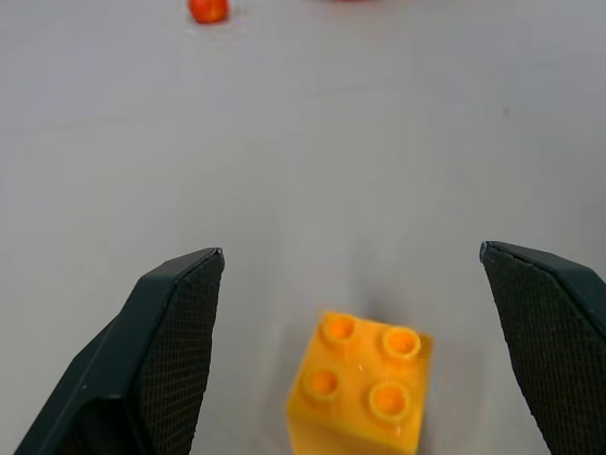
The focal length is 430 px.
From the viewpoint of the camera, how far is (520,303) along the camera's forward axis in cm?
8.2

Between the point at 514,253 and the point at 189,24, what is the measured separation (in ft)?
1.472

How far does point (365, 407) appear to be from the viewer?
113 mm

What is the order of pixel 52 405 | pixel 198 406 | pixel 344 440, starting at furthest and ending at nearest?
pixel 344 440
pixel 198 406
pixel 52 405

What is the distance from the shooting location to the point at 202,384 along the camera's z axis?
0.278 ft

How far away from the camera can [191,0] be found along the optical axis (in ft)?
1.382

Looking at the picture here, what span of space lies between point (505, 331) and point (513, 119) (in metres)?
0.232

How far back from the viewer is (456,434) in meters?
0.133

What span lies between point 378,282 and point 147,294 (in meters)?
0.126

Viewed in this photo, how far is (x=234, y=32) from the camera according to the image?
1.400 ft

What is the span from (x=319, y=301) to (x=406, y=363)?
6.2cm

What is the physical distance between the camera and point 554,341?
0.070m

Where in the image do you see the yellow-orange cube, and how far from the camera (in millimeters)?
(362, 416), 111 millimeters

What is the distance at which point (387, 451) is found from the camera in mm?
108

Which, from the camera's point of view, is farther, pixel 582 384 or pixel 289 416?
pixel 289 416

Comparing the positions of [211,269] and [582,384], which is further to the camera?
[211,269]

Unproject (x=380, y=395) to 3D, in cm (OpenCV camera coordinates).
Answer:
(2.1, 4.6, 11.4)

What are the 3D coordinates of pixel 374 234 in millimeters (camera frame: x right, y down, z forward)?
(35, 3, 206)
